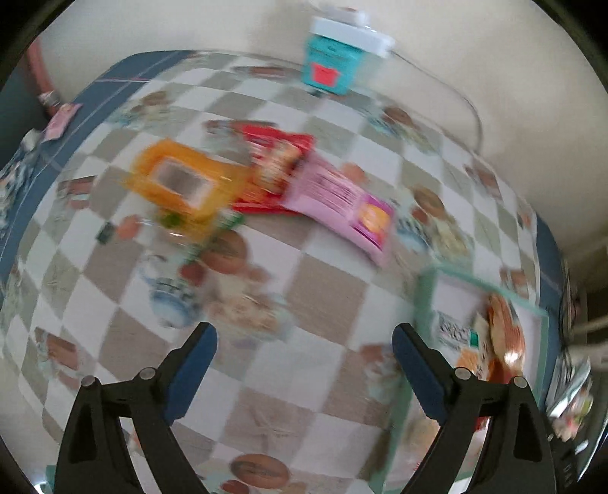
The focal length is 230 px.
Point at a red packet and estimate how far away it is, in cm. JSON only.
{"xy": [277, 160], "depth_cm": 18.1}
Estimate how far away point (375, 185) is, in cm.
24.0
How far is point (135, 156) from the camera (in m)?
0.20
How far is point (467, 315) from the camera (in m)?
0.21
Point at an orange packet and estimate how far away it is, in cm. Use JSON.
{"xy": [179, 182], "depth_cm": 14.0}
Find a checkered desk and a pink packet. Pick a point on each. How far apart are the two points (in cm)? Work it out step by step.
Checkered desk: at (327, 300), depth ≈ 19.2 cm
Pink packet: at (338, 201), depth ≈ 17.6 cm
Difference across the image ≈ 7.9 cm
Depth difference = 19.2 − 17.6 = 1.6 cm
Distance = √(difference across the image² + depth difference²) = √(7.9² + 1.6²) = 8.1 cm
